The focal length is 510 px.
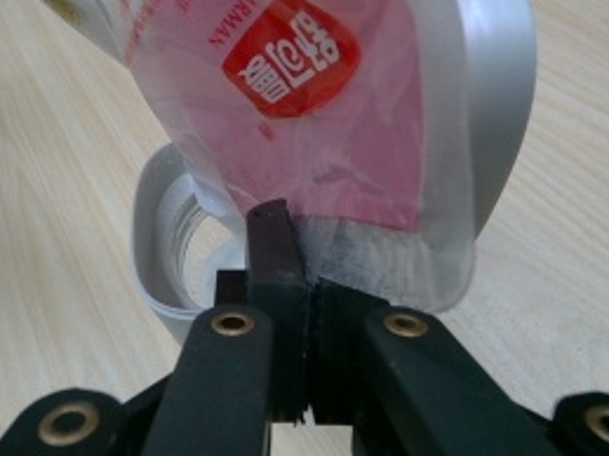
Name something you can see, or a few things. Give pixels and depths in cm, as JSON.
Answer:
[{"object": "pouch", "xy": [302, 45], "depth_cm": 9.0}]

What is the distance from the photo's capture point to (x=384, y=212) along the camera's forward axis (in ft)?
0.30

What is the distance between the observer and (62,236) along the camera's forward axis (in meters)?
0.29

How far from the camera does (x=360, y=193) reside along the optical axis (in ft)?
0.31

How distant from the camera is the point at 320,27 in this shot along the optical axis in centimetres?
8.6

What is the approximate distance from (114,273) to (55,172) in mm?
98

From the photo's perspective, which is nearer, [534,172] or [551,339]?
[551,339]

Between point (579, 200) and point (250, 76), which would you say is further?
point (579, 200)

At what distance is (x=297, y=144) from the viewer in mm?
109

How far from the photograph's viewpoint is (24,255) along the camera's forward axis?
28.8 cm

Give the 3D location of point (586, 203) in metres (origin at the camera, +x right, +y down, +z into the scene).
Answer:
(0.138, -0.013, 0.268)

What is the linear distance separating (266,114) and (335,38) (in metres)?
0.03

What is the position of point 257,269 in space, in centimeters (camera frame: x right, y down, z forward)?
(-0.8, 0.7, 8.7)

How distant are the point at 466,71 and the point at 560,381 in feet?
0.64

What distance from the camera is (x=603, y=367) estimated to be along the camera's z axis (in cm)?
22.6

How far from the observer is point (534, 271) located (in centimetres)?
25.1

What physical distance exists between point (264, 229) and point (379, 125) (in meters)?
0.03

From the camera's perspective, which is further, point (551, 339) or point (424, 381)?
point (551, 339)
